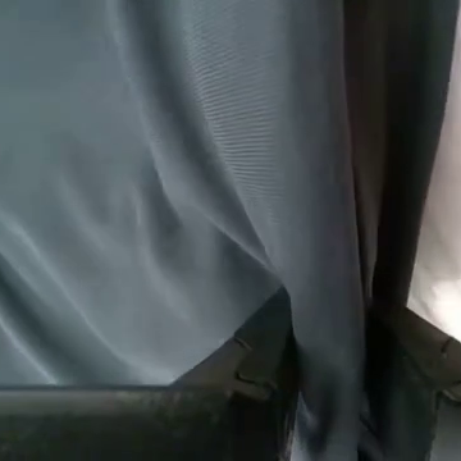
Estimate the straight-line distance from the gripper tips to the black cloth at (327, 288). 2.5 centimeters.
